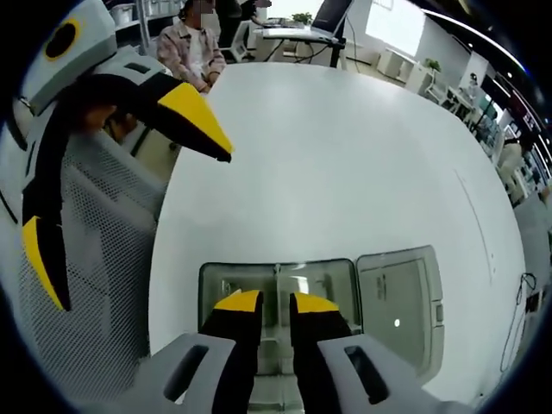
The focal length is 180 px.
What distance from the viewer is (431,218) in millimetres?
200

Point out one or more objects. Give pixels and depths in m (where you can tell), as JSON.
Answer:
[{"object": "box", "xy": [211, 285], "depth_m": 0.131}, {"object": "thin clear divider", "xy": [278, 279]}]

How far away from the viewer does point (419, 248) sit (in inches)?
5.79

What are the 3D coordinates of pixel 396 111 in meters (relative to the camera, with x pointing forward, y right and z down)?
(0.348, 0.312, -0.259)

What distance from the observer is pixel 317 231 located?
18.8cm

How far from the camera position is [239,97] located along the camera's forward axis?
12.68 inches

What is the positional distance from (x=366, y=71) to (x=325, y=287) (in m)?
4.353

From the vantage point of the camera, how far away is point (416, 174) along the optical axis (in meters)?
0.239

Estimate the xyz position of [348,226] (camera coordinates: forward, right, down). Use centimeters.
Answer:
(19.2, 8.1, 1.7)

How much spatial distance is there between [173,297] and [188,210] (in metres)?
0.099

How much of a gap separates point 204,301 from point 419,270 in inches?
8.02

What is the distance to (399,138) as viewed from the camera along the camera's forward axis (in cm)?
28.5

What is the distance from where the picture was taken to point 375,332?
11.3 centimetres

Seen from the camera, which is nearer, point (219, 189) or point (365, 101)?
point (219, 189)

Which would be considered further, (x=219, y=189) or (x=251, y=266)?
(x=219, y=189)

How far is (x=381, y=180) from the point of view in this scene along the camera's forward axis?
0.226 m

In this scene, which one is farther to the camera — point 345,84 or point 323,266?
point 345,84

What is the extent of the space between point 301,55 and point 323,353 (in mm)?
3715
